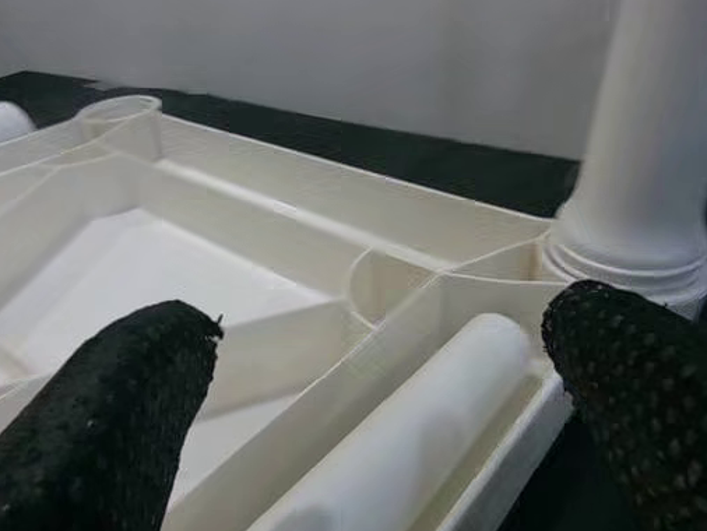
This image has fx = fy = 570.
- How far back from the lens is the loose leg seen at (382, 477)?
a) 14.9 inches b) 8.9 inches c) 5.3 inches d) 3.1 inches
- c
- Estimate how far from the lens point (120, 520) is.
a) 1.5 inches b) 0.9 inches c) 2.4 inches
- c
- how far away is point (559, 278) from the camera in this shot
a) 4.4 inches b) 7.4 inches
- b
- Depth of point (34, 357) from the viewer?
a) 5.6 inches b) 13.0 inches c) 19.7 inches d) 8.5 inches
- d
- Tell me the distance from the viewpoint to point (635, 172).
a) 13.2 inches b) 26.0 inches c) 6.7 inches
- c
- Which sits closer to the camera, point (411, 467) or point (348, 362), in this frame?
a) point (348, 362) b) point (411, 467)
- b
